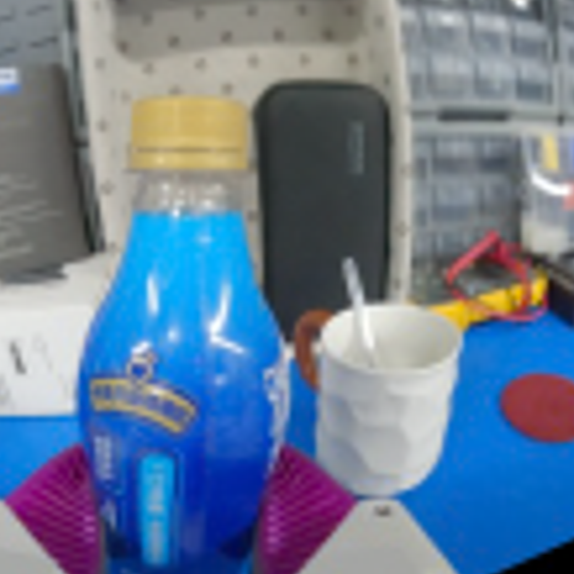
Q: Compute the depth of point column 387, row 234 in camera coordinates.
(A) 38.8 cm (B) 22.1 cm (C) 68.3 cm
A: A
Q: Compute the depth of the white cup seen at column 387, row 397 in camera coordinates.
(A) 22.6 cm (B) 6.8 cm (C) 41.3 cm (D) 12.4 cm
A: A
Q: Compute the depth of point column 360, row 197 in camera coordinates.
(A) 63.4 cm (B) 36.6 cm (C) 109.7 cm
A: B
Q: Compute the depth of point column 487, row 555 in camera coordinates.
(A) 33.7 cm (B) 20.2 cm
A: B
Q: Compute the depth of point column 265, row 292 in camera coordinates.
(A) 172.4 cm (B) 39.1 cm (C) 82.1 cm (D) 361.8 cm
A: B
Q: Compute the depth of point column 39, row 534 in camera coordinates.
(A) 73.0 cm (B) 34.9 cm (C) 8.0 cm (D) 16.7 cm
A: C
